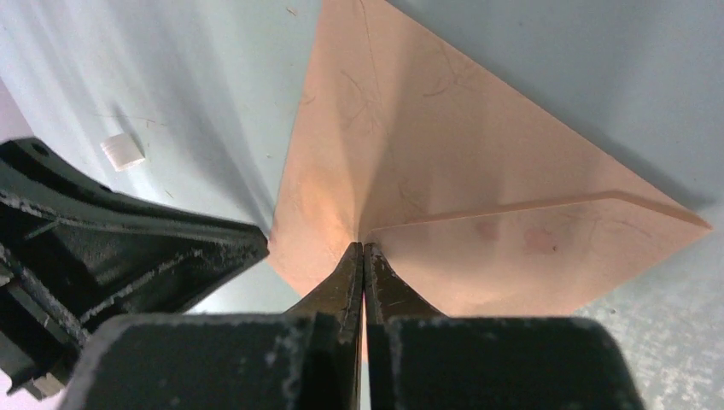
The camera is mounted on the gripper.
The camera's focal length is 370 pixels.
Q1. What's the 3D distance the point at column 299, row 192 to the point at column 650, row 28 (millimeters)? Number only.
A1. 128

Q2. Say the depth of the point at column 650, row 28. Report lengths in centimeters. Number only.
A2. 6.8

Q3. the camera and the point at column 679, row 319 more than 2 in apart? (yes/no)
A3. yes

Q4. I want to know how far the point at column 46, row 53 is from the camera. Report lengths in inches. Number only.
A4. 11.5

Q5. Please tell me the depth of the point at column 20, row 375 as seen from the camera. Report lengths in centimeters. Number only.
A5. 13.8

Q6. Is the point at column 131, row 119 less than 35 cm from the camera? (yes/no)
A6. yes

